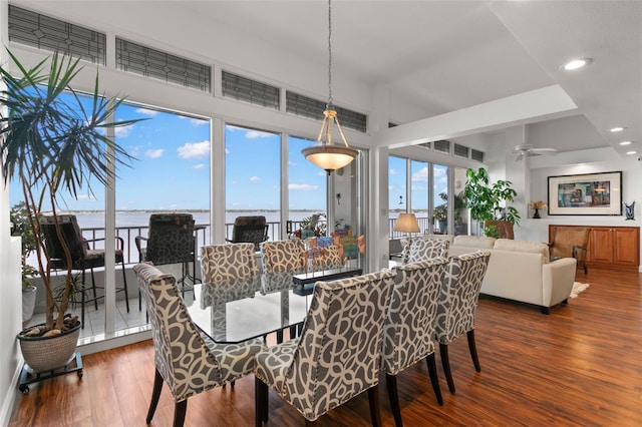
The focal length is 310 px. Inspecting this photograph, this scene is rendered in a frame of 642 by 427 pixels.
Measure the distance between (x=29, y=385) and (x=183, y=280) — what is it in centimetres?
158

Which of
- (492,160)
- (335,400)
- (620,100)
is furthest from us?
(492,160)

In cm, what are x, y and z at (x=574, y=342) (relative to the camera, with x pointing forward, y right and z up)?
(317, 255, -130)

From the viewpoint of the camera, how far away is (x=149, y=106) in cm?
343

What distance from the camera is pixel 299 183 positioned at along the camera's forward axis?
495cm

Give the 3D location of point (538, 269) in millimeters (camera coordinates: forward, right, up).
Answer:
(3971, 2741, -703)

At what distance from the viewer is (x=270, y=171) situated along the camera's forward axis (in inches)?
182

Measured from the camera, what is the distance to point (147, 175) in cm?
364

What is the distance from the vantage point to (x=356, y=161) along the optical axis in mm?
5887

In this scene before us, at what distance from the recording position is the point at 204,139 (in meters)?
3.90

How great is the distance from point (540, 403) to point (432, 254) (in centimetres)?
174

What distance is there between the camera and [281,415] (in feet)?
6.75

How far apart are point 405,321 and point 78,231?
3131 millimetres

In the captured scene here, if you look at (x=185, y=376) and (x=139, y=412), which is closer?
(x=185, y=376)

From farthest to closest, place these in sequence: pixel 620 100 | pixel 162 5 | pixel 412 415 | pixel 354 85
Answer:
pixel 354 85, pixel 162 5, pixel 620 100, pixel 412 415

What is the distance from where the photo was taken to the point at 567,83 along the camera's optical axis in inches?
101

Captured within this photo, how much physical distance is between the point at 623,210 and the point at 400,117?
18.4 feet

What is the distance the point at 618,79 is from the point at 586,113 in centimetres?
112

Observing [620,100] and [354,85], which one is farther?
[354,85]

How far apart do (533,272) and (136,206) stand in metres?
4.87

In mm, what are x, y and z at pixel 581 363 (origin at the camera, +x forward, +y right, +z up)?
(2730, 2259, -1301)

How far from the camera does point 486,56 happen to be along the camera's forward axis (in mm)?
4637

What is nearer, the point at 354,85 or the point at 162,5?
the point at 162,5
